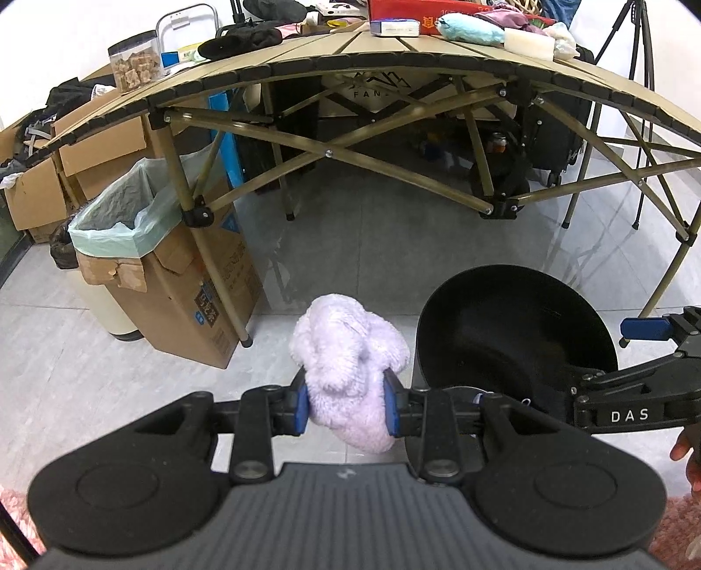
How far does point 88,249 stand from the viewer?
38.2 centimetres

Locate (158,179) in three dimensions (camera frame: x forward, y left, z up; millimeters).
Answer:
(545, 379, 226)

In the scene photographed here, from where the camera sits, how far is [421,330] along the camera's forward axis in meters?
0.30

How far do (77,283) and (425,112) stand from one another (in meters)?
0.72

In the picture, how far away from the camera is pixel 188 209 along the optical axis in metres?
0.40

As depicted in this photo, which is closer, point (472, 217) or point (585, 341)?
point (585, 341)

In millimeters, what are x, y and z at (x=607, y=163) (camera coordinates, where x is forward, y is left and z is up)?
(1169, -1314, 658)

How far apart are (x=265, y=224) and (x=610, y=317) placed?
0.96 m

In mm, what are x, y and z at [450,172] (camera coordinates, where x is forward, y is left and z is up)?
(1056, -358, 423)

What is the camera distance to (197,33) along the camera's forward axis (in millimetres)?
929

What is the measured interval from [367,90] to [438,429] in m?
0.86

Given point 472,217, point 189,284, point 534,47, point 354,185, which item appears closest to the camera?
point 534,47

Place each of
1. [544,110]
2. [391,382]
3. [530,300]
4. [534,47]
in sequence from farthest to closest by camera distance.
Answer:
[544,110]
[530,300]
[534,47]
[391,382]

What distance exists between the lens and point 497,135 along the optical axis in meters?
0.86

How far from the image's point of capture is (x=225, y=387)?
575 millimetres

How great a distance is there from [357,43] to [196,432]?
0.36 meters

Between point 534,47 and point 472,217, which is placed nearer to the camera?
point 534,47

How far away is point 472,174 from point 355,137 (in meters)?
0.65

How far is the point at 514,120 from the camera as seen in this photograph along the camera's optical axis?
2.300ft

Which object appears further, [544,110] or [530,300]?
[544,110]

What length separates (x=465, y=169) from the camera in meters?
1.07

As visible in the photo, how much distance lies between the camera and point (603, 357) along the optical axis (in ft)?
0.87

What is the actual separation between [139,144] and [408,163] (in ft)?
2.92
